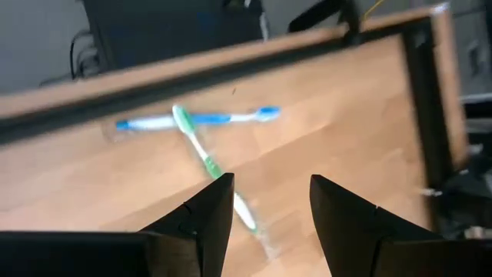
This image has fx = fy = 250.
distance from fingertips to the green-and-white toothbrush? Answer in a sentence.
Distance from the claw tips to the green-and-white toothbrush is estimated at 17.6 centimetres.
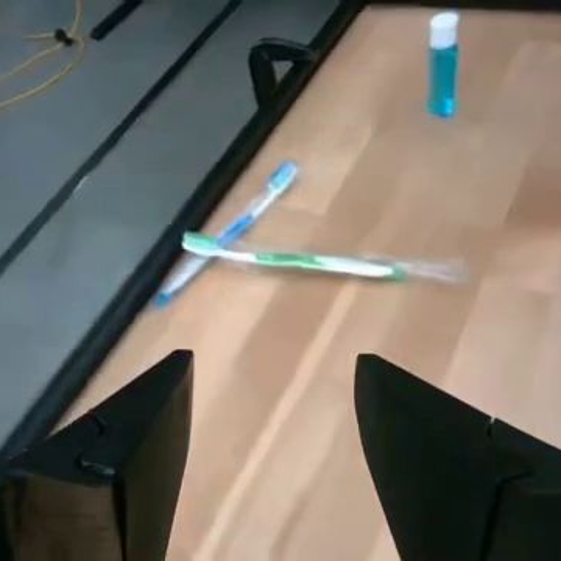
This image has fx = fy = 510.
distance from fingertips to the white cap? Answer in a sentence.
Distance from the claw tips to the white cap is estimated at 43.3 centimetres.
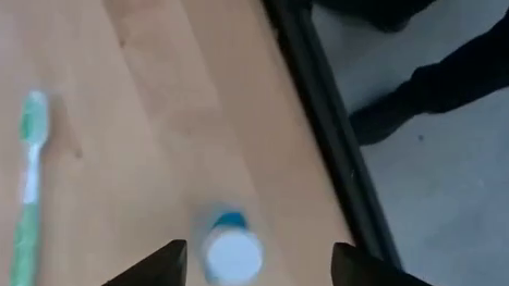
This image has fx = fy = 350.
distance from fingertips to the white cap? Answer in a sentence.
Distance from the claw tips to the white cap is estimated at 3.1 centimetres.
